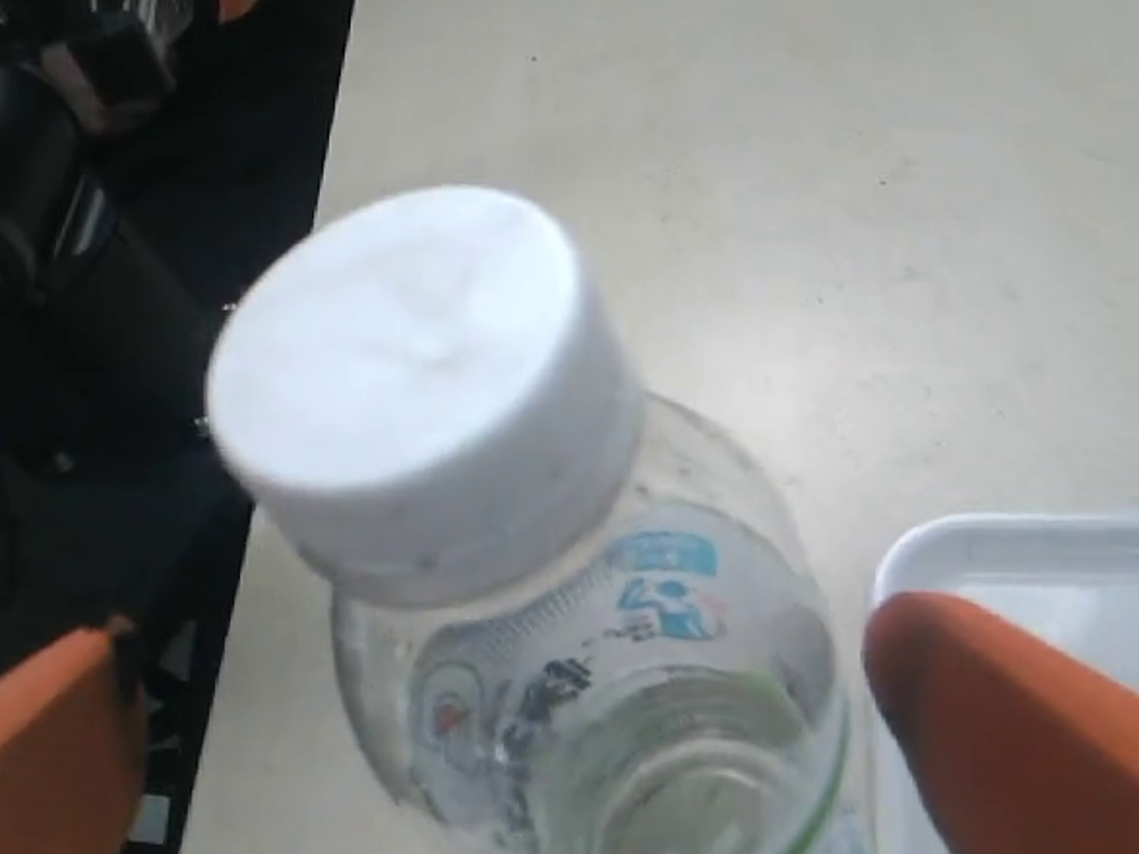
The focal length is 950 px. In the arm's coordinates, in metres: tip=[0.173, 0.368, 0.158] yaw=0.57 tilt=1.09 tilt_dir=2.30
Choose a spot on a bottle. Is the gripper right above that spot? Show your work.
Bottle: at (539, 641)
Spot straight below the gripper: (529, 693)
Gap right in the image ≈ 0.007 m
Gap up in the image ≈ -0.004 m
Image right, in the arm's axes = (cos(yaw), sin(yaw)) = (cos(0.57), sin(0.57)) = (0.842, 0.540)
Image up, in the arm's axes = (-sin(yaw), cos(yaw)) = (-0.540, 0.842)
Move = gap right · image right + gap up · image up = 0.007 · (0.842, 0.540) + (-0.004) · (-0.540, 0.842) = (0.008, 0.000) m
Goal = tip + move = (0.173, 0.368) + (0.008, 0.000) = (0.181, 0.368) m
Distance to move = √(0.008² + 0.000²) = 0.008 m
Lined up (within 0.02 m)? 0.008 < 0.02, so yes
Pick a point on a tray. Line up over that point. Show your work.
Tray: at (994, 552)
Spot straight below the gripper: (529, 693)
Gap right in the image ≈ 0.102 m
Gap up in the image ≈ 0.109 m
Image right, in the arm's axes = (cos(yaw), sin(yaw)) = (cos(0.57), sin(0.57)) = (0.842, 0.540)
Image up, in the arm's axes = (-sin(yaw), cos(yaw)) = (-0.540, 0.842)
Move = gap right · image right + gap up · image up = 0.102 · (0.842, 0.540) + 0.109 · (-0.540, 0.842) = (0.027, 0.147) m
Goal = tip + move = (0.173, 0.368) + (0.027, 0.147) = (0.200, 0.515) m
Distance to move = √(0.027² + 0.147²) = 0.149 m
Already lined up (within 0.02 m)? 0.149 ≥ 0.02, so no
